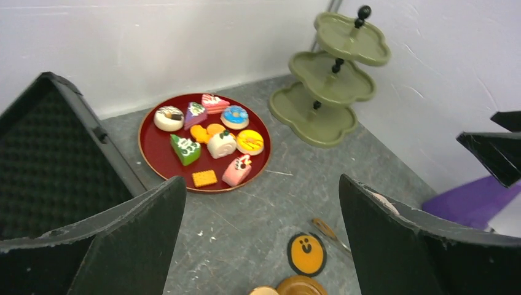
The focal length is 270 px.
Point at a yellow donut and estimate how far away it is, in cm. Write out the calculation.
Pixel: (250, 141)
Edges: (237, 142), (263, 142)
Size in pixels = 263 − 237 = 26 px
Actual size ≈ 6.2 cm
Distance = focal length × actual size ÷ size in pixels = 270 × 6.2 ÷ 26 = 64.4 cm
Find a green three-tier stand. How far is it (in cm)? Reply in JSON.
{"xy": [328, 101], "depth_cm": 63.5}
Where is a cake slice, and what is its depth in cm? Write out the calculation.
Pixel: (187, 149)
Edges: (175, 152), (193, 142)
Size in pixels = √((193 − 175)² + (152 − 142)²) = 21 px
Actual size ≈ 4.5 cm
Distance = focal length × actual size ÷ size in pixels = 270 × 4.5 ÷ 21 = 57.9 cm
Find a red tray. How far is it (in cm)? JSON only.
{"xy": [158, 153], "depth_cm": 57.7}
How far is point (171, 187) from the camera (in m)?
0.126
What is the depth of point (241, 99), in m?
0.772
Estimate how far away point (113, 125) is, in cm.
59.9
